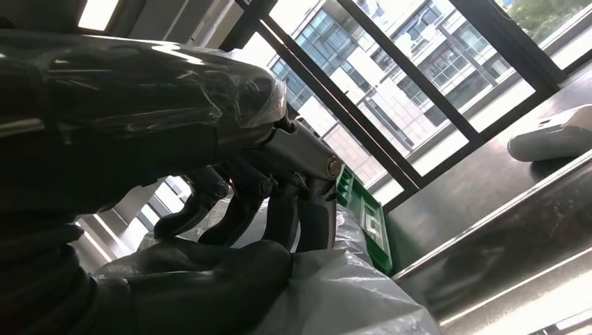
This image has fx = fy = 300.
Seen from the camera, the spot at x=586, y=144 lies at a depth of 216 millimetres.
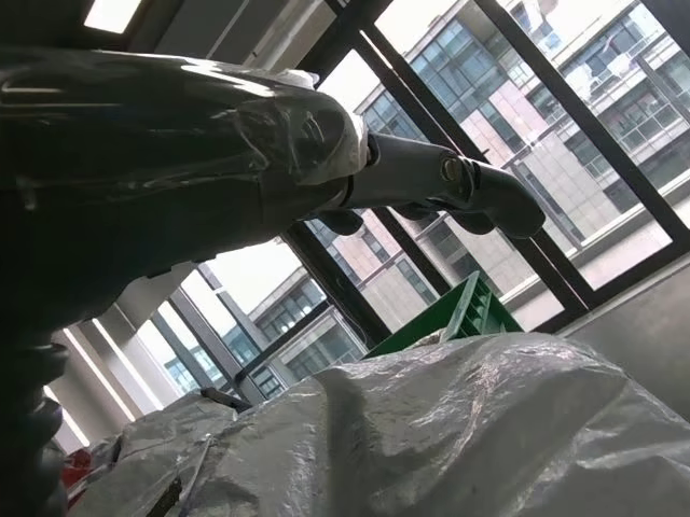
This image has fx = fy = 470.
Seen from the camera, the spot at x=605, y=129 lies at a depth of 1657 millimetres.
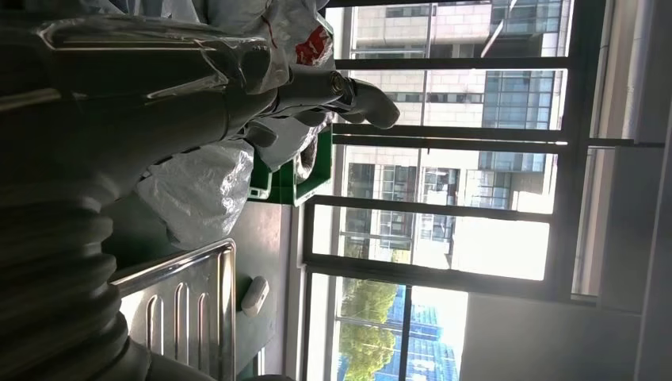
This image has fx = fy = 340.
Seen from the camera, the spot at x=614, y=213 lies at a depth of 1948 millimetres.
